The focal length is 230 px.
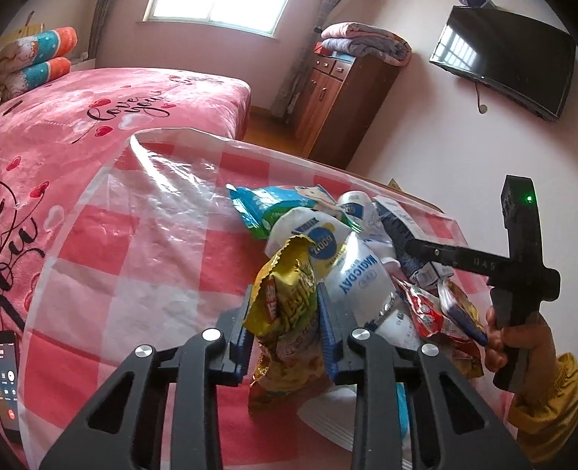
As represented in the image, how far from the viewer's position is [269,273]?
0.091 m

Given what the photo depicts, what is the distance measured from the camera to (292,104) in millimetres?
2052

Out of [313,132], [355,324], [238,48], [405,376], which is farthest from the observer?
[238,48]

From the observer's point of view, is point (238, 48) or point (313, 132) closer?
point (313, 132)

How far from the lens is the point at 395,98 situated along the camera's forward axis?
3.649ft

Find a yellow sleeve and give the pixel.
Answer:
(545, 412)

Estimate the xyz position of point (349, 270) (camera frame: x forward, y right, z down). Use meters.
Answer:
(0.121, 0.032, 0.019)

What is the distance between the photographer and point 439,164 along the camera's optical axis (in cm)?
82.7

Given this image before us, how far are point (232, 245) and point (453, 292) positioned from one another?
0.657 ft

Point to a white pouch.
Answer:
[350,272]

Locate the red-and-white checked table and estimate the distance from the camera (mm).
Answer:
(139, 250), 138 mm

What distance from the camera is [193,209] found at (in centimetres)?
18.2

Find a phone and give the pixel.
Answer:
[3,379]

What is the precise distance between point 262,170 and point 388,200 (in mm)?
161

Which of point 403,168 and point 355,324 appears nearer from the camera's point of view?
point 355,324

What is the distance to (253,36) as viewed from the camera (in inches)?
62.71

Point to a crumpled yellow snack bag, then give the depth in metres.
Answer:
[290, 356], 0.091 metres

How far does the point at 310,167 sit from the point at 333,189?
4.2 centimetres

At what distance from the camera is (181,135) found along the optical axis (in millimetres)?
229

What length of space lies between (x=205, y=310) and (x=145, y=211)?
0.096 metres

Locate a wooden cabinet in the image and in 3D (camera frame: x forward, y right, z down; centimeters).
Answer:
(338, 99), at (120.8, 30.5, -82.0)

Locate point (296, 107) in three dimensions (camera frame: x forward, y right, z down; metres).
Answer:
(1.955, 0.072, -1.207)

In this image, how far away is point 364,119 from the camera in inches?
52.04
